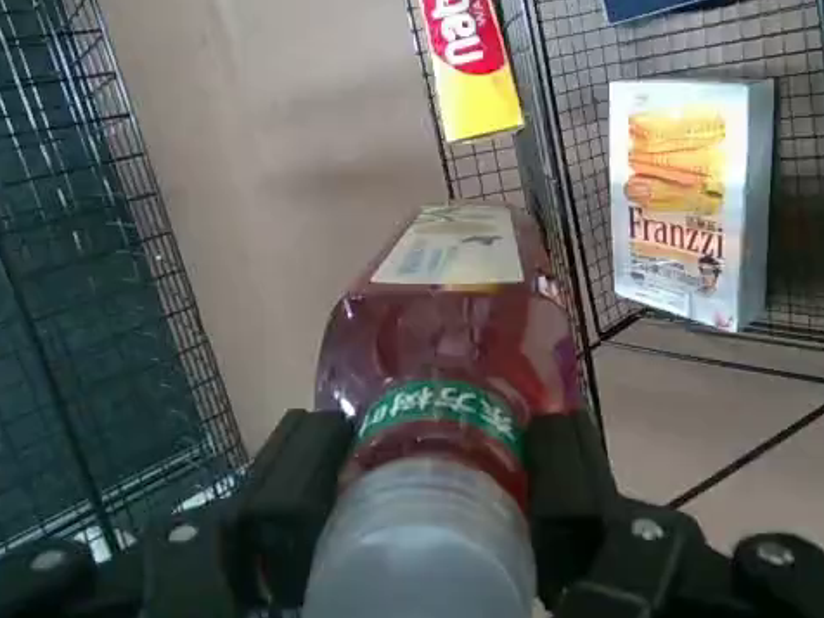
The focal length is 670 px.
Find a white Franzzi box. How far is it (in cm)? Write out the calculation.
Pixel: (689, 201)
Opposite edges: (690, 78), (690, 319)
Size in pixels = 319 - 78 = 241 px
Real size ~ 15.7 cm
Depth = focal length * real size / size in pixels = 670 * 15.7 / 241 = 43.6 cm
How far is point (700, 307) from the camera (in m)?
0.44
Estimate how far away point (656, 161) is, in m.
0.43
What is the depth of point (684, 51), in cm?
44.8
